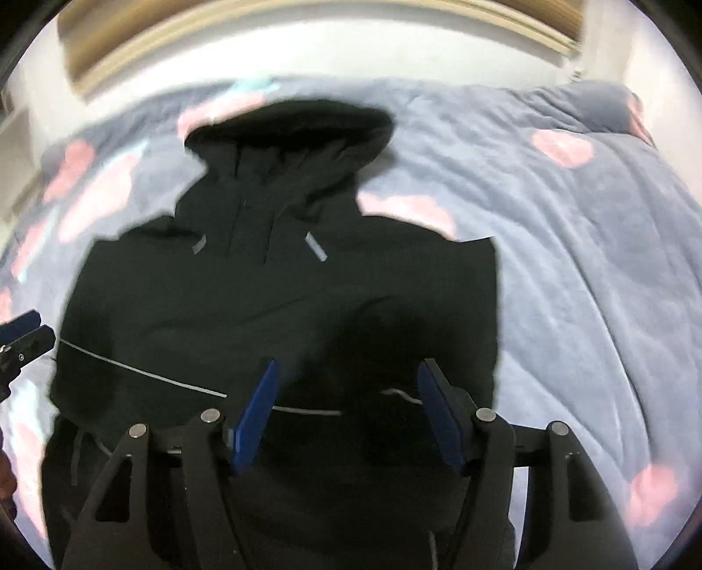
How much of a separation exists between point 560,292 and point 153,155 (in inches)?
28.26

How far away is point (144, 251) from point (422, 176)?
37.3cm

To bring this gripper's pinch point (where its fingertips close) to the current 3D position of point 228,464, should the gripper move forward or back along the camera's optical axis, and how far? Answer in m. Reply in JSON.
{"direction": "back", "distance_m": 0.074}

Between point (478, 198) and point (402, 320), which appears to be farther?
point (478, 198)

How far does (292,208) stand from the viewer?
10.58 inches

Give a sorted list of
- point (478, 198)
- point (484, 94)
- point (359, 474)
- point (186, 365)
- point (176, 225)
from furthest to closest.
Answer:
point (484, 94) > point (478, 198) > point (176, 225) > point (186, 365) > point (359, 474)

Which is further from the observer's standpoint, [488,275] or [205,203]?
[205,203]

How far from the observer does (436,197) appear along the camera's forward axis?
316 millimetres

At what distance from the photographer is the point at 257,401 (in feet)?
0.258

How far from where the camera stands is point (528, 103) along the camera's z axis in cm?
38.9

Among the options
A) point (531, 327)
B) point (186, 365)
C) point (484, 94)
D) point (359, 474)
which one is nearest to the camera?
point (359, 474)

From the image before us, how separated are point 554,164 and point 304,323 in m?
0.475

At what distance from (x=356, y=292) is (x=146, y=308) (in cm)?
22.3

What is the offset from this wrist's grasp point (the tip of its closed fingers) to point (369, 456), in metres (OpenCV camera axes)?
(0.011, 0.070, 0.023)

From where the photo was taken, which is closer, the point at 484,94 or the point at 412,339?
the point at 412,339

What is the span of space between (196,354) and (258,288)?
0.278 feet

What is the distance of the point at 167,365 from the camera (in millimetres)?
202

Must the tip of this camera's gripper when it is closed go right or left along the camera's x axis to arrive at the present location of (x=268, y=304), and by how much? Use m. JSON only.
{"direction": "left", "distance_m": 0.073}

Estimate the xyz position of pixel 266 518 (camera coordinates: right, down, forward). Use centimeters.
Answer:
(-5.5, 15.1, 12.7)

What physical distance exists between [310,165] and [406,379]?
257 mm

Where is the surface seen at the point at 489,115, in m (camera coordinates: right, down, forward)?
(0.273, -0.345, 0.396)

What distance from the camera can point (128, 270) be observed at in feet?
0.809

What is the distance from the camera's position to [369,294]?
9.14 inches

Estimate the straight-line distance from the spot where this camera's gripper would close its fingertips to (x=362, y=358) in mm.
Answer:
79

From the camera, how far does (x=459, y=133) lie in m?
0.387

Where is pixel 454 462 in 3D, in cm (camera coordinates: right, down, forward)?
(3.0, 4.8, 6.2)

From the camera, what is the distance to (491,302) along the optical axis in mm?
225
